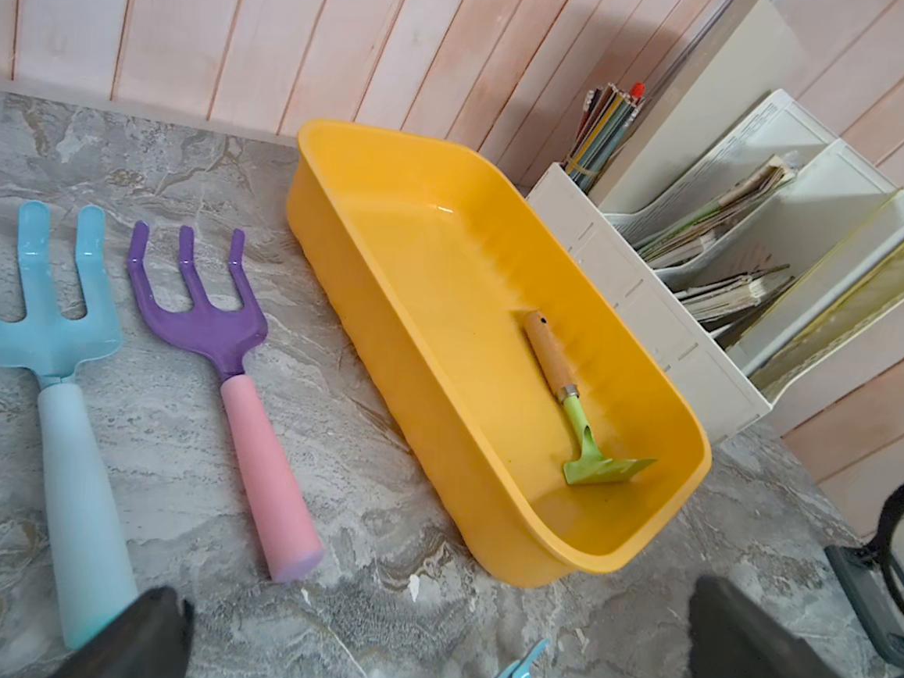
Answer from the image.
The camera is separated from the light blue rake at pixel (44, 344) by 25.5 cm.
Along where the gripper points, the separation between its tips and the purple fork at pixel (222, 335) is 20.9 cm.
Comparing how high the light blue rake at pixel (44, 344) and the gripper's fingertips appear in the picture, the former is higher.
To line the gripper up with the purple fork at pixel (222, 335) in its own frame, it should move 12.6 cm to the left and 6.8 cm down.
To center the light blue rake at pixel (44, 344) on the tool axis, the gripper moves 18.9 cm to the left and 4.3 cm down.
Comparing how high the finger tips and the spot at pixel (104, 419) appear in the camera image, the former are lower.
